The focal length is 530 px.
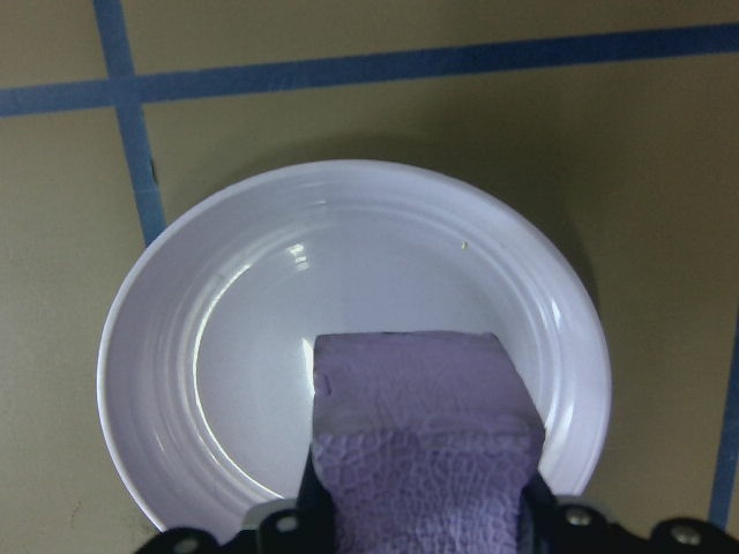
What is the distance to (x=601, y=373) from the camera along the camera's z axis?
0.687 ft

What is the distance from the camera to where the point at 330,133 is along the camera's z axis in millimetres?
199

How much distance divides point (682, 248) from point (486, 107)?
0.099 metres

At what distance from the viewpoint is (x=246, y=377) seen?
227mm

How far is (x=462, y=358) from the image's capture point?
0.547ft

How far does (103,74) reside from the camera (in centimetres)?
19.3

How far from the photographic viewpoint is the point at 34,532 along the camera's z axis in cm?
26.1

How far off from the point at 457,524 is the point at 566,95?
151 mm

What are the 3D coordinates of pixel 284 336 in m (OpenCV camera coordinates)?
(-0.038, 0.026, 0.221)

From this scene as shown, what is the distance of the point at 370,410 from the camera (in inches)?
5.42

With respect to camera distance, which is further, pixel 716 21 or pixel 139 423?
pixel 139 423

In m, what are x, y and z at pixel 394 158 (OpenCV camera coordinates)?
(0.007, -0.044, 0.203)

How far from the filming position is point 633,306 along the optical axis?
0.222 meters

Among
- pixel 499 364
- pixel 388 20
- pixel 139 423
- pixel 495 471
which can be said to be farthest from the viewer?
pixel 139 423

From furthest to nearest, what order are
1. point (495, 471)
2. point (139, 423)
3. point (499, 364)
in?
1. point (139, 423)
2. point (499, 364)
3. point (495, 471)

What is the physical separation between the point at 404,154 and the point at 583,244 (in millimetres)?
80

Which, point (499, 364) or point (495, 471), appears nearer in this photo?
point (495, 471)

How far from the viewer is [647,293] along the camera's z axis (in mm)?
220

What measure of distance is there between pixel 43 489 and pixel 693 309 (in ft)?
1.002

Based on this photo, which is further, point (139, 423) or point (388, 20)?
point (139, 423)

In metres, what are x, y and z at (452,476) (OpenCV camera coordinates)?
(0.019, 0.050, 0.131)

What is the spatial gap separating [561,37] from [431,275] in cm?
9.8

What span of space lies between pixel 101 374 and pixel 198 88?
114 mm
